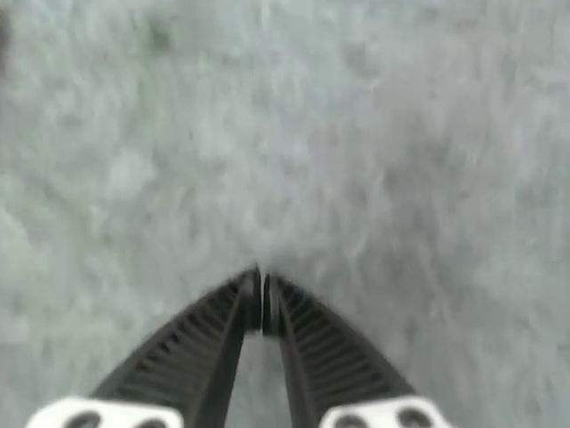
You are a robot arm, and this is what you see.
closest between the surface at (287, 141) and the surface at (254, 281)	the surface at (254, 281)
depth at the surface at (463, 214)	6 in
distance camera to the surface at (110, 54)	6 in
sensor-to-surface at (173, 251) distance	6 in
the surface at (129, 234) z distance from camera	6 in
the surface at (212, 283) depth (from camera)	6 in
